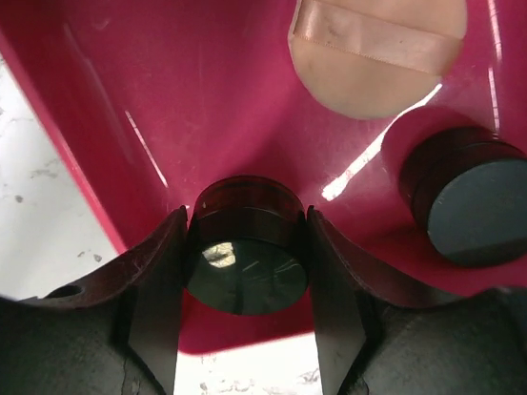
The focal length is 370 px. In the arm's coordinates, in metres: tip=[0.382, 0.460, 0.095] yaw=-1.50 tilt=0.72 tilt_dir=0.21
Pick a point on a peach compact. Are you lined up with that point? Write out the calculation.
Peach compact: pixel (378, 28)
Where the gripper would land, going straight down: (247, 219)
Gap right in the picture ≈ 0.046 m
Gap up in the picture ≈ 0.070 m
Picture right, in the arm's axes = (cos(yaw), sin(yaw)) = (cos(-1.50), sin(-1.50)) = (0.071, -0.997)
Picture up, in the arm's axes = (-sin(yaw), cos(yaw)) = (0.997, 0.071)
Move = gap right × picture right + gap up × picture up = 0.046 × (0.071, -0.997) + 0.070 × (0.997, 0.071) = (0.073, -0.041) m
Goal = tip + move = (0.382, 0.460) + (0.073, -0.041) = (0.455, 0.419) m
Distance to move = √(0.073² + (-0.041)²) = 0.084 m
Lined up (within 0.02 m)? 0.084 ≥ 0.02, so no
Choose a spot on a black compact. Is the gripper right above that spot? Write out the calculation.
Black compact: pixel (246, 271)
Where the gripper would land, going straight down: (247, 219)
Gap right in the picture ≈ 0.003 m
Gap up in the picture ≈ -0.010 m
Picture right, in the arm's axes = (cos(yaw), sin(yaw)) = (cos(-1.50), sin(-1.50)) = (0.071, -0.997)
Picture up, in the arm's axes = (-sin(yaw), cos(yaw)) = (0.997, 0.071)
Move = gap right × picture right + gap up × picture up = 0.003 × (0.071, -0.997) + (-0.010) × (0.997, 0.071) = (-0.010, -0.004) m
Goal = tip + move = (0.382, 0.460) + (-0.010, -0.004) = (0.372, 0.456) m
Distance to move = √((-0.010)² + (-0.004)²) = 0.011 m
Lined up (within 0.02 m)? 0.011 < 0.02, so yes
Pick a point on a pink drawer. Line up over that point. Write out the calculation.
Pink drawer: pixel (140, 80)
Where the gripper would land, going straight down: (247, 219)
Gap right in the picture ≈ -0.042 m
Gap up in the picture ≈ 0.054 m
Picture right, in the arm's axes = (cos(yaw), sin(yaw)) = (cos(-1.50), sin(-1.50)) = (0.071, -0.997)
Picture up, in the arm's axes = (-sin(yaw), cos(yaw)) = (0.997, 0.071)
Move = gap right × picture right + gap up × picture up = -0.042 × (0.071, -0.997) + 0.054 × (0.997, 0.071) = (0.051, 0.046) m
Goal = tip + move = (0.382, 0.460) + (0.051, 0.046) = (0.433, 0.506) m
Distance to move = √(0.051² + 0.046²) = 0.069 m
Lined up to begin with (within 0.02 m)? 0.069 ≥ 0.02, so no
